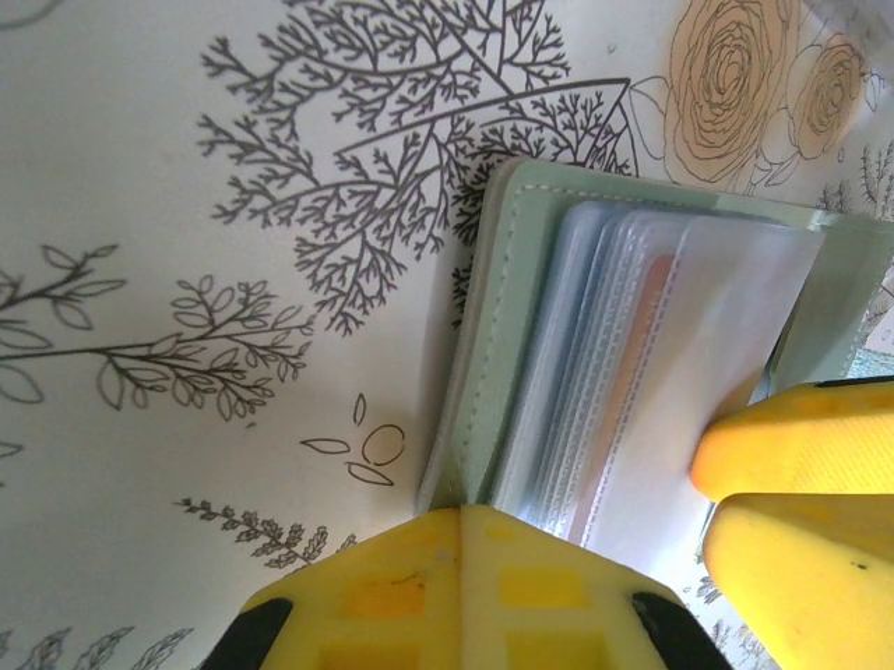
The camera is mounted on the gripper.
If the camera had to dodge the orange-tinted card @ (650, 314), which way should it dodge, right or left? Left
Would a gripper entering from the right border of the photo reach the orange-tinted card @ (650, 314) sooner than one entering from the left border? Yes
